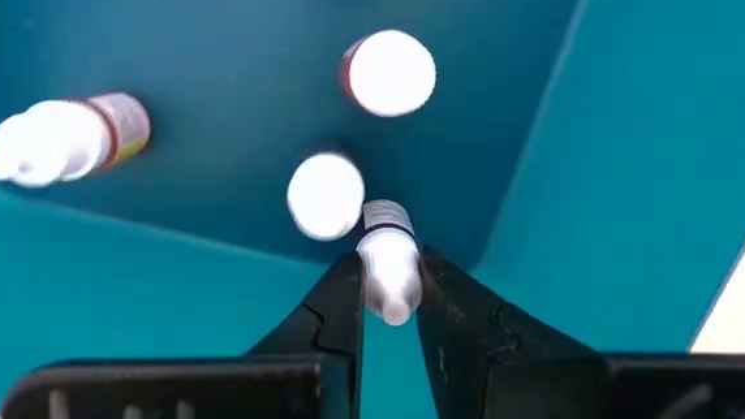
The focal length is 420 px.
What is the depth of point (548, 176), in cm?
12.4
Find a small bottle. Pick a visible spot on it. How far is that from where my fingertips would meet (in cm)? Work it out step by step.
Where the fingertips would meet: pixel (383, 262), depth ≈ 11.0 cm
Small bottle: pixel (64, 139), depth ≈ 9.0 cm
Ahead = object depth - fingertip depth = 9.0 - 11.0 = -2.0 cm
Right of the fingertips ≈ -7.1 cm
Down from the fingertips ≈ -3.0 cm
Straight-line distance = √(ahead² + right² + down²) = √((-2.0)² + (-7.1)² + (-3.0)²) = 8.0 cm
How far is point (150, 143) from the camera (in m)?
0.123
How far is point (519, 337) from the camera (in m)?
0.062
